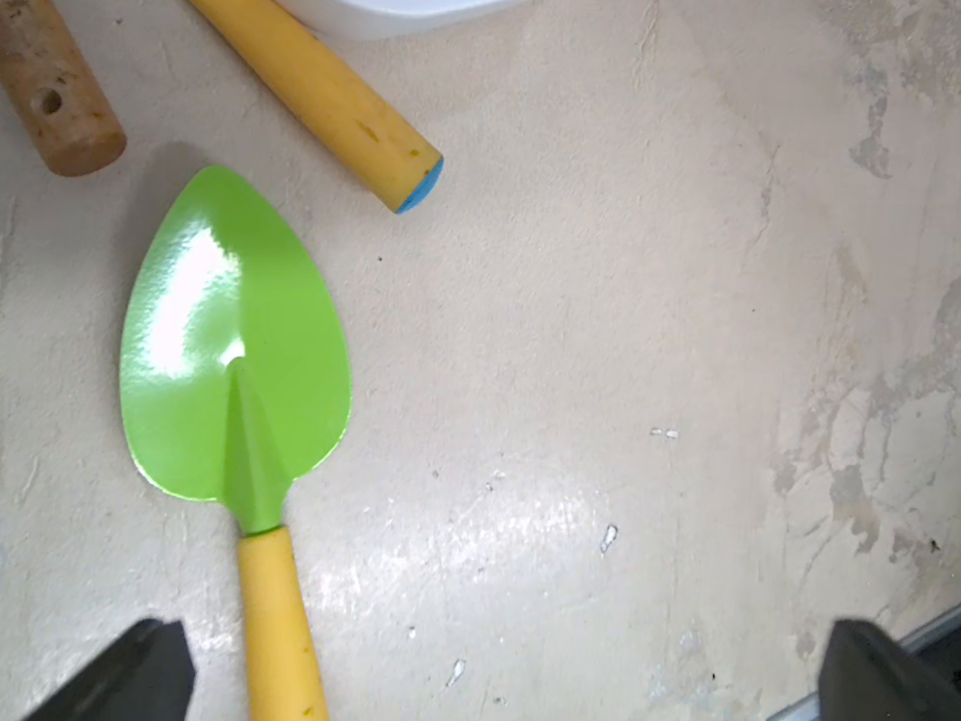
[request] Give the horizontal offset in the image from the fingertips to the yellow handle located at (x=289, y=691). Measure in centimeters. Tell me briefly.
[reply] About 6.8 cm left, I think.
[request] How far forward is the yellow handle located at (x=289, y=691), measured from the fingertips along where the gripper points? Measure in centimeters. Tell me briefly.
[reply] 6.9 cm forward.
